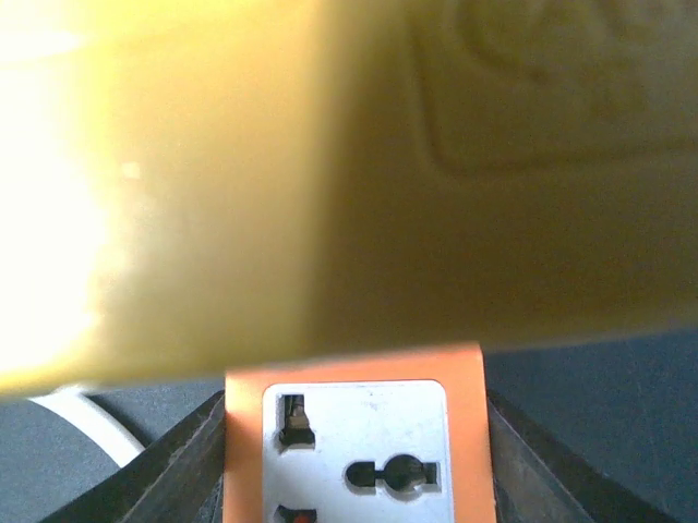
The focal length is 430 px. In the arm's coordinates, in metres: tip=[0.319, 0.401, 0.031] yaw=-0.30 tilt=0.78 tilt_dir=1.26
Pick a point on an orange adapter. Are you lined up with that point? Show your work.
Orange adapter: at (356, 436)
Spot straight below the gripper: (356, 411)
Gap right in the image ≈ -0.001 m
Gap up in the image ≈ -0.004 m
Image right, in the arm's axes = (cos(yaw), sin(yaw)) = (cos(-0.30), sin(-0.30)) = (0.955, -0.296)
Image up, in the arm's axes = (-sin(yaw), cos(yaw)) = (0.296, 0.955)
Move = gap right · image right + gap up · image up = -0.001 · (0.955, -0.296) + (-0.004) · (0.296, 0.955) = (-0.002, -0.004) m
Goal = tip + move = (0.319, 0.401) + (-0.002, -0.004) = (0.317, 0.397) m
Length of the move = √((-0.002)² + (-0.004)²) = 0.004 m
Lined up (within 0.02 m)? 0.004 < 0.02, so yes
